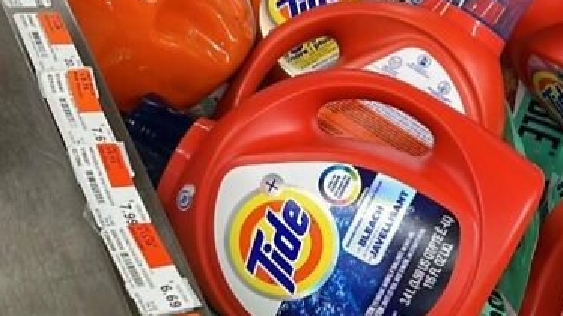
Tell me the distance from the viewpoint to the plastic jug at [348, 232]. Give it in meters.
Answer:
about 1.105 meters
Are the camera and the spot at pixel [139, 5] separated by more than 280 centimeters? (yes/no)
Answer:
no
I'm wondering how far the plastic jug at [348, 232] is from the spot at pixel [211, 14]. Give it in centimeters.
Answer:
about 23.3 centimeters
